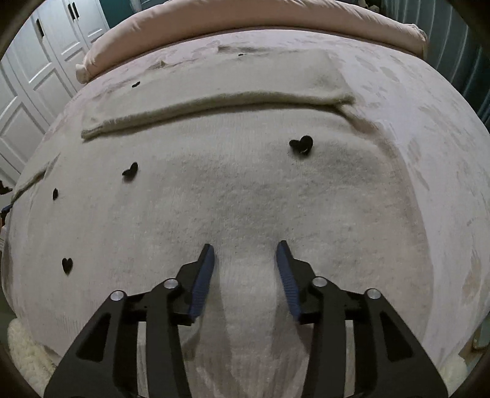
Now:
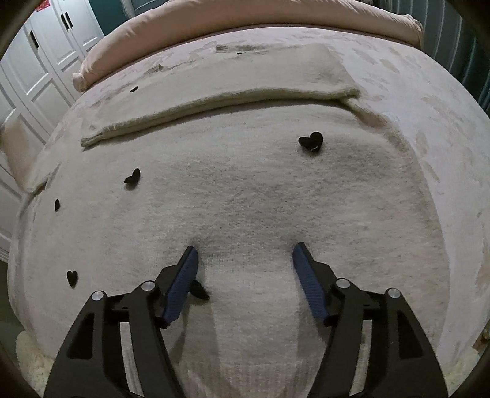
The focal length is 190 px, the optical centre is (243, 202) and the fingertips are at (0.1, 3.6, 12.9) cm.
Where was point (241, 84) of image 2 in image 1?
[241, 85]
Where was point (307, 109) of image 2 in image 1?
[301, 114]
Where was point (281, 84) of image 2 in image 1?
[279, 88]
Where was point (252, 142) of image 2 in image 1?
[246, 143]
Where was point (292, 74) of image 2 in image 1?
[290, 78]
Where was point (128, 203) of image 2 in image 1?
[126, 196]
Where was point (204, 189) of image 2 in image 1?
[198, 185]
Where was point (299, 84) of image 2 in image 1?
[297, 88]
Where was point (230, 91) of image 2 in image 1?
[229, 92]
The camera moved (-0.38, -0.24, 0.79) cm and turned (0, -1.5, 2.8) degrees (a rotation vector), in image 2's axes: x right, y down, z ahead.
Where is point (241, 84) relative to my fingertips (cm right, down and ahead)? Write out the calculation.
Match in image 1: (241, 85)
Lens distortion: too large to triangulate
Depth: about 20.0 cm
Right of the camera: about -0.1 cm
Down from the camera: about -14.5 cm
From the fingertips = (right, down, depth) - fingertips = (-0.1, -14.5, 20.0) - (0.1, 3.6, 12.9) = (-0.2, -18.1, 7.1) cm
Would the fingertips close on that exact spot? no
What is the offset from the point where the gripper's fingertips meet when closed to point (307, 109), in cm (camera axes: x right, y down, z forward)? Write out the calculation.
Match in image 1: (301, 114)
Lens distortion: too large to triangulate
Depth: about 17.8 cm
Right of the camera: about 6.9 cm
Down from the camera: about -10.0 cm
From the fingertips = (right, down, depth) - fingertips = (6.9, -10.0, 17.8) - (0.1, 3.6, 12.9) = (6.8, -13.6, 4.9) cm
Would the fingertips close on that exact spot? no
